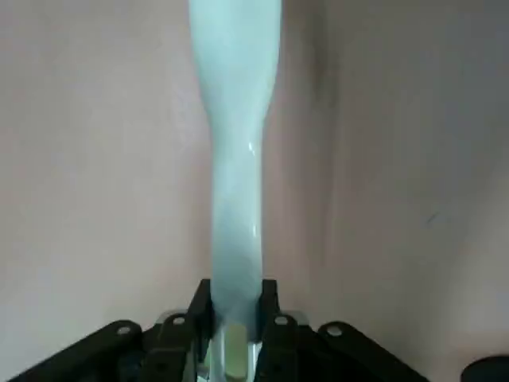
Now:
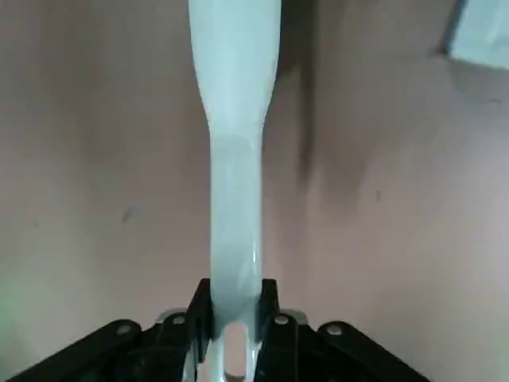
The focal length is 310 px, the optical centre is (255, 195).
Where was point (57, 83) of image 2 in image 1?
[430, 133]
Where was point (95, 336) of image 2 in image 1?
on the gripper
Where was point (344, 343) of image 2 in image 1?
on the gripper
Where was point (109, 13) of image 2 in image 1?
[488, 83]
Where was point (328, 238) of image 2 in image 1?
out of view
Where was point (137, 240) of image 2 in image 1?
[445, 239]
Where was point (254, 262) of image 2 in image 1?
moved
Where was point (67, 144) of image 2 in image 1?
[419, 174]
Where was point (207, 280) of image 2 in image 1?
on the gripper
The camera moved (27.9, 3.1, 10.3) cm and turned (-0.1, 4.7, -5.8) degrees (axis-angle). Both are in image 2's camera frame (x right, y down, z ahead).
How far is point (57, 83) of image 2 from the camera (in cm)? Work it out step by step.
Match in image 1: (430, 133)
Lens distortion: small
Corrected for the turn = (430, 133) rotated by (0.1, -4.7, 5.8) degrees = (403, 151)
Parallax in x = 403 - 57 = 346 px
Pixels from centre = 403 - 255 = 148 px
Depth = (focal length · move right - pixels from centre · move ahead) / parallax = (310 · 27.9 - 148 · 10.3) / 346 = (8649 - 1524.4) / 346 = 7124.6 / 346 = 20.6 cm
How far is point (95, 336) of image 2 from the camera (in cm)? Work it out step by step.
Match in image 1: it moves with the camera, so can't triangulate
Depth by eye ≈ 9.9 cm
